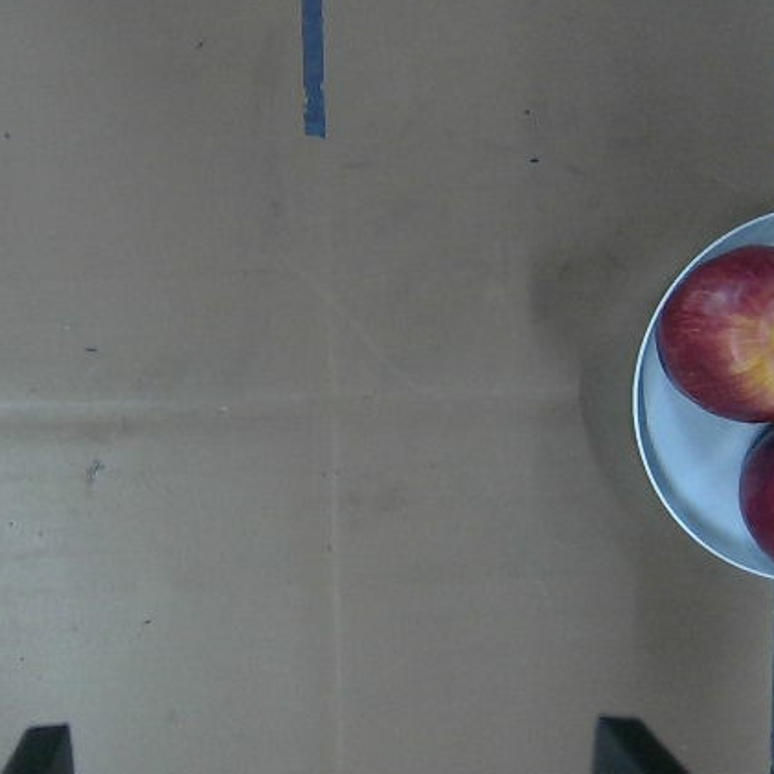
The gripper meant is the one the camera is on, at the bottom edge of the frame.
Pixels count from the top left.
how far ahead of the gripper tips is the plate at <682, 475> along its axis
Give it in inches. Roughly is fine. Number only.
11

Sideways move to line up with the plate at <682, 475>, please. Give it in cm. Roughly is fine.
right by 20

